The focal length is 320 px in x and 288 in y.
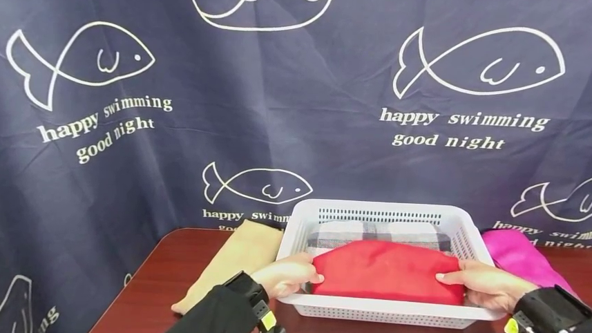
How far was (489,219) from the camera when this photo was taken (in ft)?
2.124

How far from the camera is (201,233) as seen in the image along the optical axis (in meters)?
0.830

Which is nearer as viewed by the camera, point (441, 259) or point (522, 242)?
point (441, 259)

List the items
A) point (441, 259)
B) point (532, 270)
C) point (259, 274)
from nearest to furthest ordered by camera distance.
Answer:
1. point (259, 274)
2. point (441, 259)
3. point (532, 270)

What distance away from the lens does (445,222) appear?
2.074ft

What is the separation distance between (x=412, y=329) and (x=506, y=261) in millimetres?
224

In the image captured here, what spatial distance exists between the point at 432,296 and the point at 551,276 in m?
0.246

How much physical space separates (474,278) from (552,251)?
0.395 m

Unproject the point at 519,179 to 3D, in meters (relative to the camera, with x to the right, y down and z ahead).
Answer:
(0.417, 0.027, 0.567)

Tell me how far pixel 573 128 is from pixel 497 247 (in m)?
0.271

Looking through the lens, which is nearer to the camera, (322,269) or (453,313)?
(453,313)

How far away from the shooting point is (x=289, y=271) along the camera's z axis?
43.0 centimetres

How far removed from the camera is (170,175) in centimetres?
71.6

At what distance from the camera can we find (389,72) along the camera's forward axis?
48.1cm

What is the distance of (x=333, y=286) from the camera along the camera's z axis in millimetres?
489

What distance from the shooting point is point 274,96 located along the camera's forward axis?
55.1cm

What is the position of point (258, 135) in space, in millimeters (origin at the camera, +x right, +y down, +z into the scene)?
(-68, -63, 601)

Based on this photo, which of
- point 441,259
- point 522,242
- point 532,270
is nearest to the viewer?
point 441,259

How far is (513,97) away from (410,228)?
30.4 centimetres

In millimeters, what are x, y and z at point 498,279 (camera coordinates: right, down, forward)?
(263, 163, 394)

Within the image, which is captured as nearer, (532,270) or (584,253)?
(532,270)

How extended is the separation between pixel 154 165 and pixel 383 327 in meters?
0.565

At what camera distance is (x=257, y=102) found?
0.565m
